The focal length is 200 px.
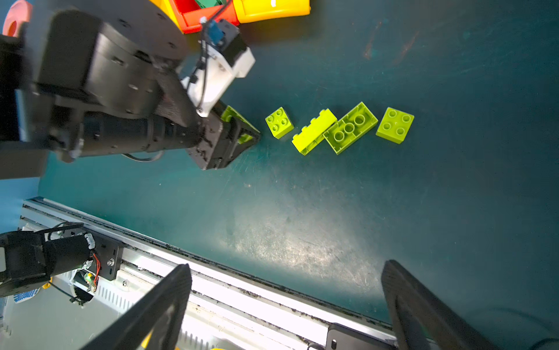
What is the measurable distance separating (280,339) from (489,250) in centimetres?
27.8

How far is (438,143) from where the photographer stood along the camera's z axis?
245 mm

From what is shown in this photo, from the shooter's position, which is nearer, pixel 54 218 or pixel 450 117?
pixel 450 117

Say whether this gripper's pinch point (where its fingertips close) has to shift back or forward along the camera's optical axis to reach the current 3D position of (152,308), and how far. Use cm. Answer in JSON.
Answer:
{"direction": "back", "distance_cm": 2.4}

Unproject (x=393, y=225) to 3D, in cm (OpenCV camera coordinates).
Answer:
(14.9, 6.7, 25.1)

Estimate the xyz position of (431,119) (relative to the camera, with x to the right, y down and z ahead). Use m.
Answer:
(0.196, -0.059, 0.250)

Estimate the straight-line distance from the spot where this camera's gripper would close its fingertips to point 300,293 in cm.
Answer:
22.5

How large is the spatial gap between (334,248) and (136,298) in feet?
1.21

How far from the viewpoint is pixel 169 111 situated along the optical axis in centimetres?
18.6

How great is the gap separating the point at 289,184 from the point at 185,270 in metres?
0.22

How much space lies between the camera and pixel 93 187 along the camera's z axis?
1.428 ft

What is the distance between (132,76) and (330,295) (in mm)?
311

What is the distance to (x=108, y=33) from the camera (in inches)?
4.82

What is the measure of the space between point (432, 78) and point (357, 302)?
0.29 meters

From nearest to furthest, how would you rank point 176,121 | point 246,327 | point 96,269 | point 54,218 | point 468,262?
point 176,121, point 468,262, point 246,327, point 96,269, point 54,218

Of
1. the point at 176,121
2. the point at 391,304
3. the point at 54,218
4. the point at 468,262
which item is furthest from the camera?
the point at 54,218

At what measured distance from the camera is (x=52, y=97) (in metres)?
0.12

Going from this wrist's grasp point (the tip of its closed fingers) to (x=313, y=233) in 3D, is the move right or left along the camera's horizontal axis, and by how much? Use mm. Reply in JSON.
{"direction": "right", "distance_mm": 47}

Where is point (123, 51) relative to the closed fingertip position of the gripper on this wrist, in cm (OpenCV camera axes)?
(-10.8, -12.4, 3.6)

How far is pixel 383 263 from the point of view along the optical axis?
25.1cm

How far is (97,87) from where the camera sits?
137 mm

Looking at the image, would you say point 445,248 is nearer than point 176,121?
No

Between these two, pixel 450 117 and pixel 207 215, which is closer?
pixel 450 117

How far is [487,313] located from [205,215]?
38.4 cm

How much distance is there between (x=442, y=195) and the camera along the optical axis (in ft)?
0.78

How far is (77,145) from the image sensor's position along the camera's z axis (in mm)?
146

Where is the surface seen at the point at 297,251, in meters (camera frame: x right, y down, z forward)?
(0.028, 0.112, 0.286)
